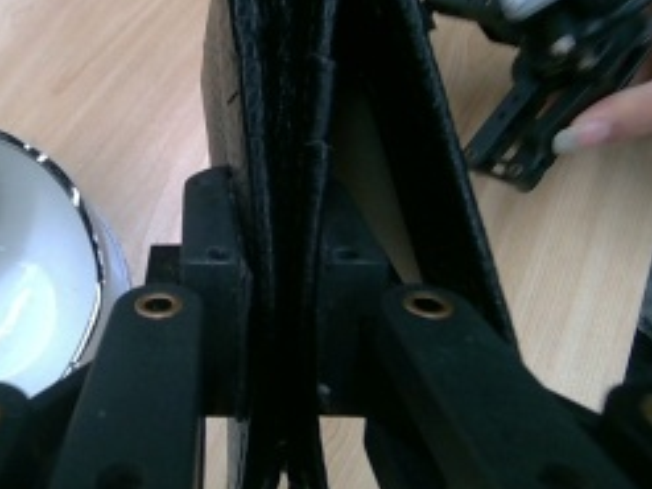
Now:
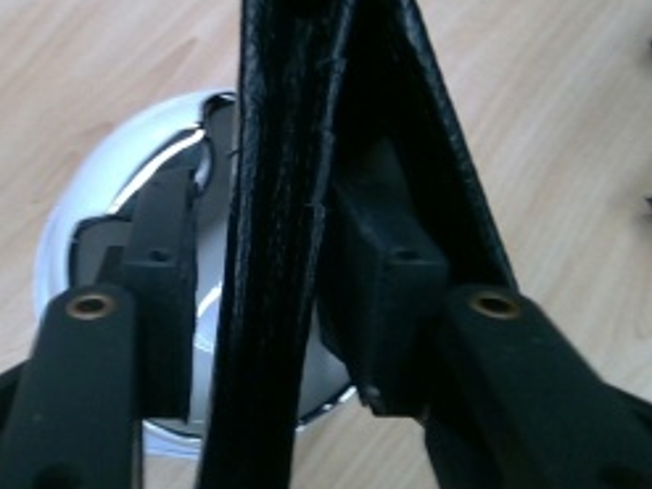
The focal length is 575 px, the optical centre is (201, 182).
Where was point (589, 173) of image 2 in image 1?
hidden
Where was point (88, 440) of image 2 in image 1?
on the gripper
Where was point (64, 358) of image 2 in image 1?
on the gripper
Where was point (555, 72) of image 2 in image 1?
hidden
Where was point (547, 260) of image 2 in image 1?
hidden
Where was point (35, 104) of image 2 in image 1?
out of view
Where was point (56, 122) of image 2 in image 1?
out of view
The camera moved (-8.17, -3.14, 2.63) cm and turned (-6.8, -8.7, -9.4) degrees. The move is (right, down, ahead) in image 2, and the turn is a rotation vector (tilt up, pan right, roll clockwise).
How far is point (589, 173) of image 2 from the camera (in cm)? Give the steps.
Same point in image 1: hidden, so can't triangulate
Depth ≈ 30.1 cm
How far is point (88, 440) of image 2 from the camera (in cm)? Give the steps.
Same point in image 1: it moves with the camera, so can't triangulate
Depth ≈ 5.2 cm
